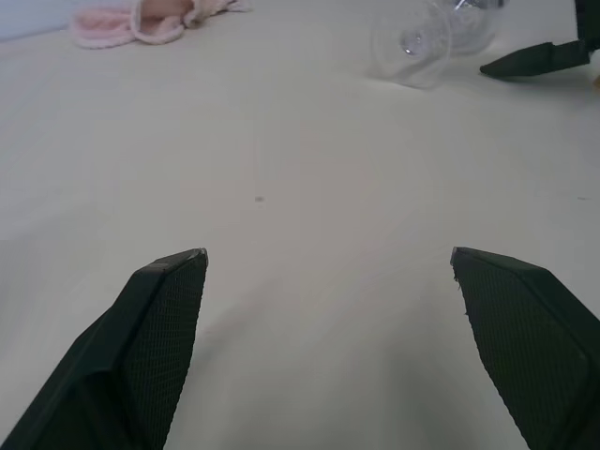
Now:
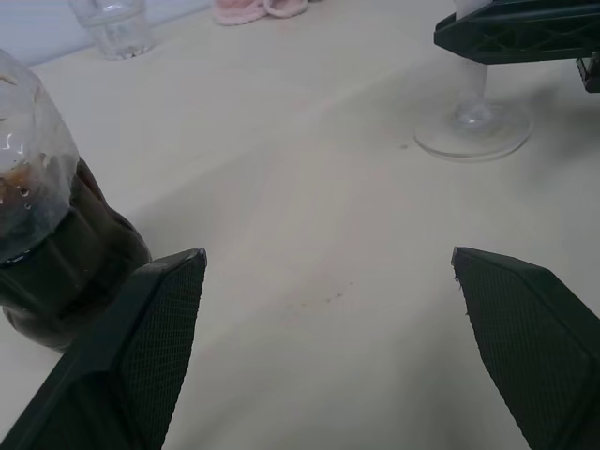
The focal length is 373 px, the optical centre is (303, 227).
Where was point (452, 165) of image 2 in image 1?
[310, 217]
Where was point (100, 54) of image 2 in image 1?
out of view
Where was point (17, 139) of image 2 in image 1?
out of view
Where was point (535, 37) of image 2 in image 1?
moved
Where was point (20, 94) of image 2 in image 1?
out of view
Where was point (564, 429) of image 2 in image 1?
on the gripper
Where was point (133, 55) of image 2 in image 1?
out of view
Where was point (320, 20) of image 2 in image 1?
[192, 49]
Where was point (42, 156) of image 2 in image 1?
out of view
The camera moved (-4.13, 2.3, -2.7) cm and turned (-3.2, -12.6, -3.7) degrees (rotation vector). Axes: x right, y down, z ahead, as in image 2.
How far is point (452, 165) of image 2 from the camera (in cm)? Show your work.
Match in image 1: (310, 217)
Lens distortion: small
Corrected for the turn = (310, 217) rotated by (3.2, 12.6, 3.7) degrees = (395, 199)
Parallax in x = 395 - 452 = -57 px
Pixels from centre = 395 - 303 = 92 px
Depth = (focal length · move right - pixels from centre · move ahead) / parallax = (373 · (-4.13) - 92 · (-2.7)) / (-57) = (-1540.49 - (-248.4)) / (-57) = -1292.09 / (-57) = 22.7 cm
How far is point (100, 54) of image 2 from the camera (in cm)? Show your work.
Match in image 1: out of view, so can't triangulate
Depth by eye ≈ 51.3 cm
